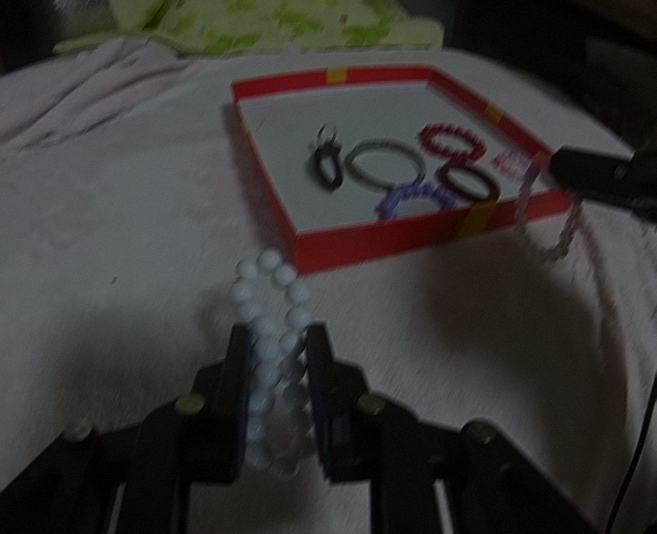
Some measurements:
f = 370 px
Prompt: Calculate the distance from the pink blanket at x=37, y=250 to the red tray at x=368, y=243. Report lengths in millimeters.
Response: 248 millimetres

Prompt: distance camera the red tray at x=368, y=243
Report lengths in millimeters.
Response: 209 millimetres

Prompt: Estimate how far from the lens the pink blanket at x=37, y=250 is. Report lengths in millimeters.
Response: 216 millimetres

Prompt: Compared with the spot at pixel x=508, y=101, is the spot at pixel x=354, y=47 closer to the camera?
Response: no

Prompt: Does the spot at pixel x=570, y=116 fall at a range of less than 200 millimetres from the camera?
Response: no

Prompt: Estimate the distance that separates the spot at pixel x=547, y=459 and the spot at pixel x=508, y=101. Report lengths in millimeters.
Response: 463 millimetres

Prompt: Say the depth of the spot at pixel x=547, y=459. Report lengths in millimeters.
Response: 144 millimetres

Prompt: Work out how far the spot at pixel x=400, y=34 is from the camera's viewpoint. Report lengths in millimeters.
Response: 596 millimetres

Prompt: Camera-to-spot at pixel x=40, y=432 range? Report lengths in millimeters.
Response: 133 millimetres

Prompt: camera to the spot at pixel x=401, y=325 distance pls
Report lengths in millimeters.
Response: 196 millimetres

